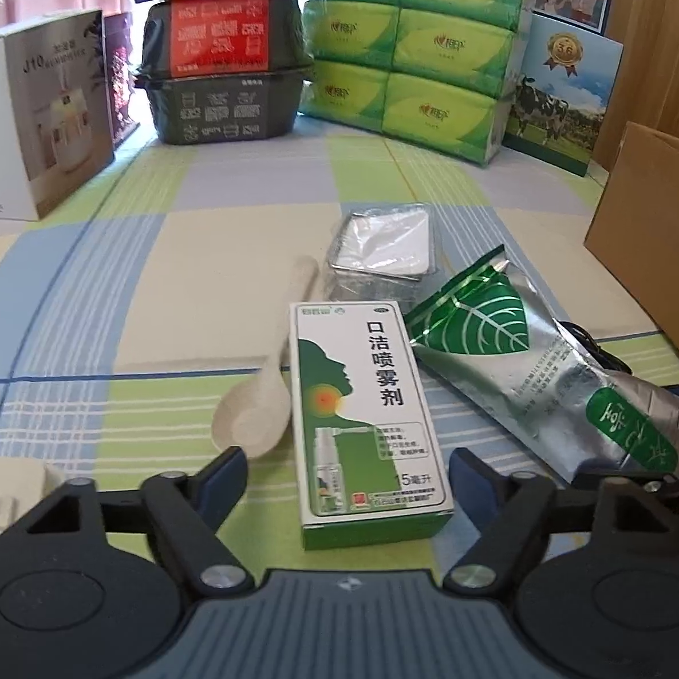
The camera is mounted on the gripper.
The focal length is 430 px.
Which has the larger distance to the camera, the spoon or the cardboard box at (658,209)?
The cardboard box

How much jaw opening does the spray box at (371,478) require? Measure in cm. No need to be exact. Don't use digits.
Five centimetres

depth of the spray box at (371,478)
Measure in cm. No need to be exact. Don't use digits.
Fifteen centimetres

